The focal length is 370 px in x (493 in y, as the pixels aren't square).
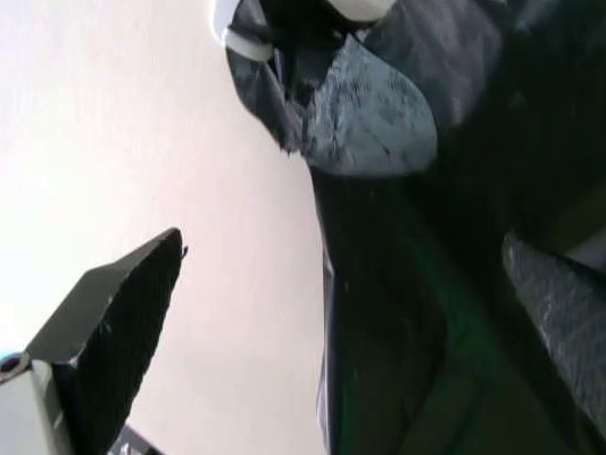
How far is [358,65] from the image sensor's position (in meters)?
0.167

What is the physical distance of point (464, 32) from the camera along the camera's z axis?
0.474 feet

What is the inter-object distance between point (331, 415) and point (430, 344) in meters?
0.069

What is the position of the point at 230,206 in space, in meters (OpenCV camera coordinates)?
(-0.060, -0.013, 0.302)

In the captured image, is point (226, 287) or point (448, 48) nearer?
point (448, 48)

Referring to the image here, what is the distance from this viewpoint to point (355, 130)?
172 mm

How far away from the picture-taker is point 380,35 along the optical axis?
163 millimetres

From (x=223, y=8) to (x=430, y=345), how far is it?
192 mm

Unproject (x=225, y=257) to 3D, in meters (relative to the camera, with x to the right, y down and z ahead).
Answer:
(-0.070, 0.020, 0.334)

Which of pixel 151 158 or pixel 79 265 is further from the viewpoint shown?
pixel 79 265

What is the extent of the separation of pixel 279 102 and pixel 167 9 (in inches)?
4.26

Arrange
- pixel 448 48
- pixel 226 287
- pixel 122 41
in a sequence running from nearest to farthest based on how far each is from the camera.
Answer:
1. pixel 448 48
2. pixel 122 41
3. pixel 226 287

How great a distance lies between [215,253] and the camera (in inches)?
13.29

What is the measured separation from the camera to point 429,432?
226mm

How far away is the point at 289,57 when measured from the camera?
182 mm

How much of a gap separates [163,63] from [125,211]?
0.144 meters

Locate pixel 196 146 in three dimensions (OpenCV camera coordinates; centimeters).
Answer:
(-8.3, -4.7, 28.6)

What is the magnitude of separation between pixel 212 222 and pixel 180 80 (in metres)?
0.094

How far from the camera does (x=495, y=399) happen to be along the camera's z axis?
20.6 cm

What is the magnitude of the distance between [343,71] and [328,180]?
0.045m

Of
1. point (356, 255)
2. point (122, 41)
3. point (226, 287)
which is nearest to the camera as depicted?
point (356, 255)

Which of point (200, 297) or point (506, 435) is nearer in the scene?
point (506, 435)

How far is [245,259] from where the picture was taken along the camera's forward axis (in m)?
0.326
